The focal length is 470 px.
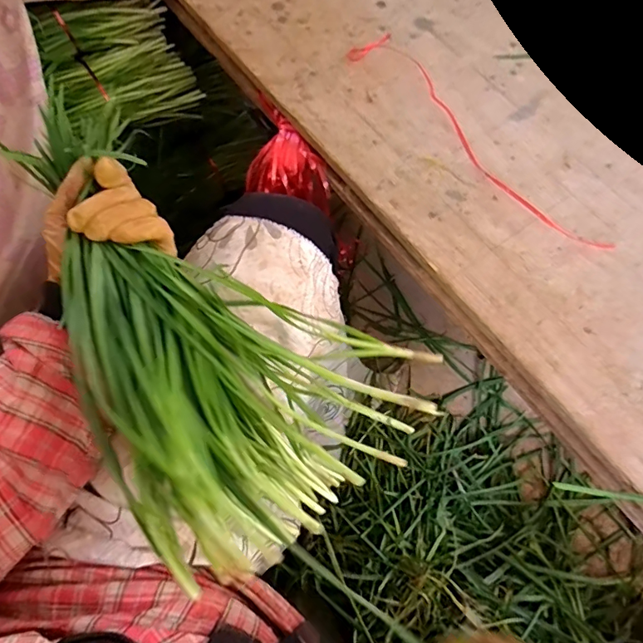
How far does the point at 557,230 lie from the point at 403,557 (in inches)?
16.80

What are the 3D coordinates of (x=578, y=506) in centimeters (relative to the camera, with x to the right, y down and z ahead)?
(38.6, 27.8, 70.0)

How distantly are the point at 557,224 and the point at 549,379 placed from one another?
0.149 m

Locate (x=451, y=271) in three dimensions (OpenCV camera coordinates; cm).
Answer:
(11.2, -4.3, 40.3)

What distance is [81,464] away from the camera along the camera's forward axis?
1.046 ft

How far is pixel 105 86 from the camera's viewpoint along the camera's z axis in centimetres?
59.4

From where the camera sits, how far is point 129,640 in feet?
0.880

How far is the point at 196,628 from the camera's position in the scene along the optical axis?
0.287 meters

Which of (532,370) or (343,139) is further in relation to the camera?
(343,139)

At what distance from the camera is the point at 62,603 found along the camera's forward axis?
29.3 centimetres

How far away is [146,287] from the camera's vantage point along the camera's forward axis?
31.2 centimetres

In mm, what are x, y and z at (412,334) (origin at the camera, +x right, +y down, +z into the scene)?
(156, 22, 800)

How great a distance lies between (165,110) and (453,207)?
0.429 metres

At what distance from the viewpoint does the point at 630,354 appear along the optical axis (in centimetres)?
38.0

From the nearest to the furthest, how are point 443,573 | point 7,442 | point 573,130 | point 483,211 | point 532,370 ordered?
point 7,442
point 532,370
point 483,211
point 573,130
point 443,573

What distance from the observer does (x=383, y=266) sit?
2.741 ft

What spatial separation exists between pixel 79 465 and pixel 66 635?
98 mm

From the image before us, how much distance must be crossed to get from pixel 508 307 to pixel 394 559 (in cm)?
37.1

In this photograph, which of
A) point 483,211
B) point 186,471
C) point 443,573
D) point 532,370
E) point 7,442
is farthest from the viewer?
point 443,573

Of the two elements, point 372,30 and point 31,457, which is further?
point 372,30

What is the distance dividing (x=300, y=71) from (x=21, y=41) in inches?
11.13

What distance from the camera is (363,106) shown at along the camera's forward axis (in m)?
0.472

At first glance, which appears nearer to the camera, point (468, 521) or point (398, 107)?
point (398, 107)
